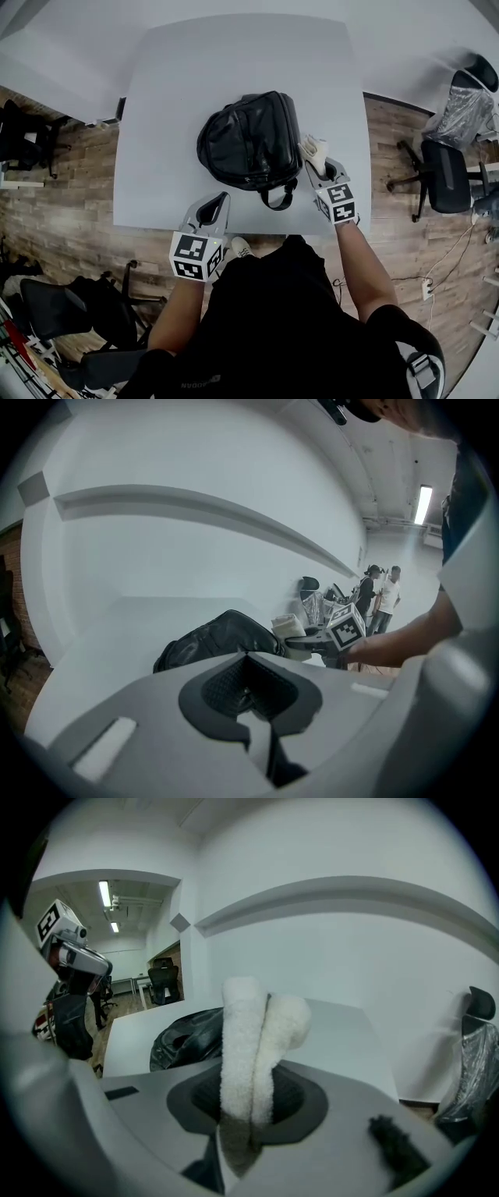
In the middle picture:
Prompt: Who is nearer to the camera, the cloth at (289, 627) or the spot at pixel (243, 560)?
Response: cloth at (289, 627)

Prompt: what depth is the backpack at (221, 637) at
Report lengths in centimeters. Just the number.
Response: 33.3

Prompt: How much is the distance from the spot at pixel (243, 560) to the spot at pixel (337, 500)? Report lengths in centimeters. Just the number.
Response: 188.2

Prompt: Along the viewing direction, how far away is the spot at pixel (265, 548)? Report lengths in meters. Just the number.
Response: 1.093

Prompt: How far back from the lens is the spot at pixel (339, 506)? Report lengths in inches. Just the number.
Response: 52.5

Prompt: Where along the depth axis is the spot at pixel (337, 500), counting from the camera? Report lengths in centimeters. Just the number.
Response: 127.1

